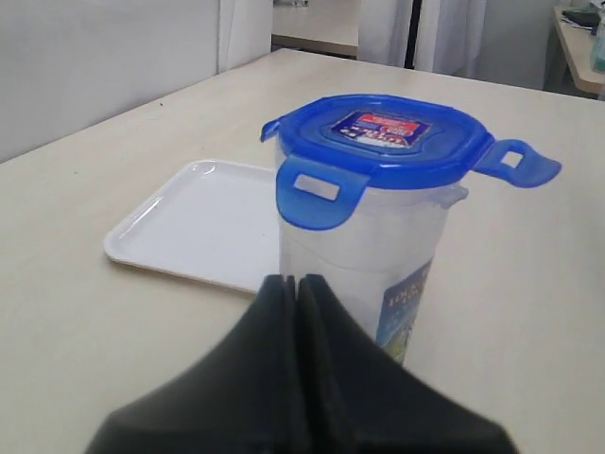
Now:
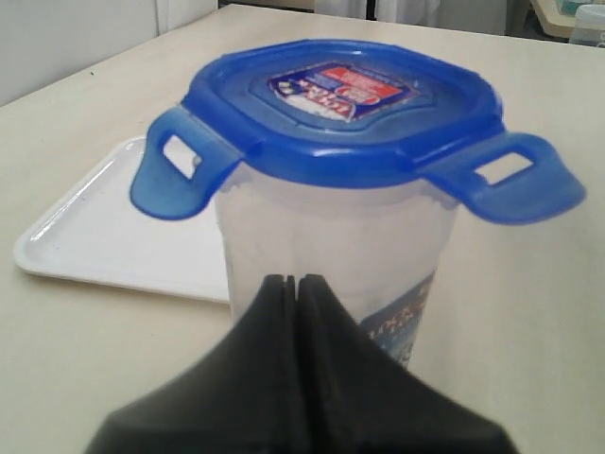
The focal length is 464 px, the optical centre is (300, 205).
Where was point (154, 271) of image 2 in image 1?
[214, 268]
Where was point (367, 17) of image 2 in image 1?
[405, 65]
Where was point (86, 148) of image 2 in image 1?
[158, 166]
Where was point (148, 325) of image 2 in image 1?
[209, 309]
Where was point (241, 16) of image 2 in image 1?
[291, 60]
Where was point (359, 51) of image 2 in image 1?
[391, 107]
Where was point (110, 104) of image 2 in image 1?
[177, 131]
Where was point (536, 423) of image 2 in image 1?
[521, 411]
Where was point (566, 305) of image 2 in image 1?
[560, 324]
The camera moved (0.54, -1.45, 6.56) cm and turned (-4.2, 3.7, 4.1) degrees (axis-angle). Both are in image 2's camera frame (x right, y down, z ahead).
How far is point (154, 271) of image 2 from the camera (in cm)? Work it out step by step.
Match in image 1: (214, 268)
Lens distortion: small
Corrected for the turn = (214, 268) rotated by (4.2, -3.7, -4.1) degrees = (187, 241)
Disparity in x = 187 − 154 = 33 px
Pixels from centre = 187 − 300 = -113 px
Depth = (focal length × move right − pixels from centre × move ahead) / disparity = (464 × 0.54 − (-113) × 6.56) / 33 = (250.56 − (-741.28)) / 33 = 991.84 / 33 = 30.1 cm
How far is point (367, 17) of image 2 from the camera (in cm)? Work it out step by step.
Match in image 1: (405, 65)
Lens distortion: small
Corrected for the turn = (405, 65) rotated by (4.2, -3.7, -4.1) degrees = (365, 23)
Disparity in y = 23 − 17 = 6 px, too small to triangulate
Estimated depth ≈ 100.7 cm
